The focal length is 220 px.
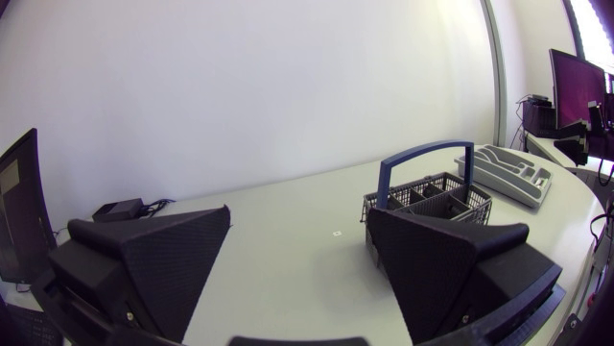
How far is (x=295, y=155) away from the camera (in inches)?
32.09

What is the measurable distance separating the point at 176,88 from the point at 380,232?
2.619ft

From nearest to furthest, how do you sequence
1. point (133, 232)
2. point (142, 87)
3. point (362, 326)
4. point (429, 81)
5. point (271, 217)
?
point (133, 232) → point (362, 326) → point (271, 217) → point (142, 87) → point (429, 81)

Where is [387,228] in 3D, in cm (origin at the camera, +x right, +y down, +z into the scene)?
(3.8, 3.1, 8.5)

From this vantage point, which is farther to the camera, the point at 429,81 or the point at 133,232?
the point at 429,81

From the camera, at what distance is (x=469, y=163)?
32.5 cm

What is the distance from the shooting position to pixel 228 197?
745 mm

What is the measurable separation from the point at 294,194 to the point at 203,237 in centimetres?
63.3

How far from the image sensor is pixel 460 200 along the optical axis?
340 millimetres

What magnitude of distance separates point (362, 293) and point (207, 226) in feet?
1.089

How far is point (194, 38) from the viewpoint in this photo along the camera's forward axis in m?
0.631

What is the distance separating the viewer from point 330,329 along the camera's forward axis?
24.6 cm

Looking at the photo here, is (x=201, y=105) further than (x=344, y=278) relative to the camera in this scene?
Yes

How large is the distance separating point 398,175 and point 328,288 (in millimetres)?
509

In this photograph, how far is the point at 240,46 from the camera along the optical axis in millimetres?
672

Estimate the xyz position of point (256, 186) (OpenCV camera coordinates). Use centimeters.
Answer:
(-15.5, 11.3, 80.2)

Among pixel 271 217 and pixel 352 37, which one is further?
pixel 352 37

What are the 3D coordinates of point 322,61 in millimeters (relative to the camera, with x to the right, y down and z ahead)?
(91, -349, 738)

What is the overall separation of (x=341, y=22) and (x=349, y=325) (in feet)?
2.934

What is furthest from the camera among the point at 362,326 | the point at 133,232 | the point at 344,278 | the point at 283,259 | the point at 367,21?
the point at 367,21

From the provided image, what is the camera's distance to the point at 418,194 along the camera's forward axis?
1.221 feet

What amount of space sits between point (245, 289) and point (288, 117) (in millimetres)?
582

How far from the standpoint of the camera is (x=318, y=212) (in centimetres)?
57.3
